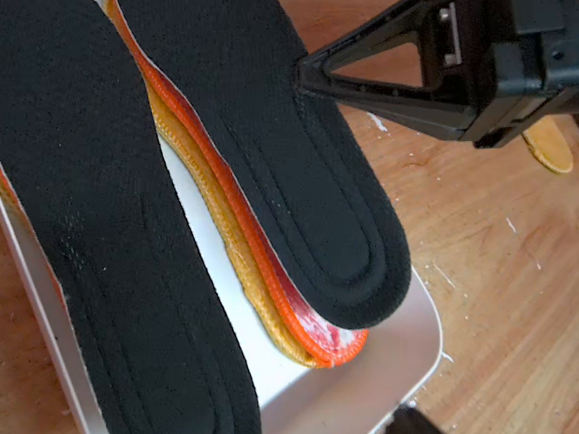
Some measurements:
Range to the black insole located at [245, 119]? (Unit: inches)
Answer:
10.0 in
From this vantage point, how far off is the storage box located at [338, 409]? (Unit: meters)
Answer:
0.251 m
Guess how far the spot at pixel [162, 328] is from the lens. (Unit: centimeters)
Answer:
19.2 cm
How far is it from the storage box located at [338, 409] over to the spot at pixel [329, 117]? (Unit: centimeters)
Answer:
14.3 cm
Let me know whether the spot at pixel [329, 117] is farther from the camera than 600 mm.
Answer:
No
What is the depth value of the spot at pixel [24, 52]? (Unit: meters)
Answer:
0.186 m
